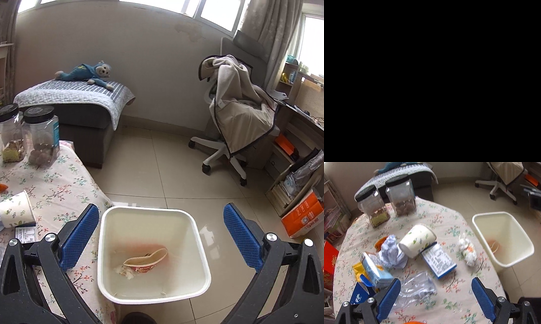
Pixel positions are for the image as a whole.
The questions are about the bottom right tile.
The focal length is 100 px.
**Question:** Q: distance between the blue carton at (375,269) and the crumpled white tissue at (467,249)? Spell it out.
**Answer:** two hundred thirty-five millimetres

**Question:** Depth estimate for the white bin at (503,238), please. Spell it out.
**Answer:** four hundred twenty-four millimetres

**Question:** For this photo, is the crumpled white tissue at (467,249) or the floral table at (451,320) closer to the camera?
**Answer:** the floral table

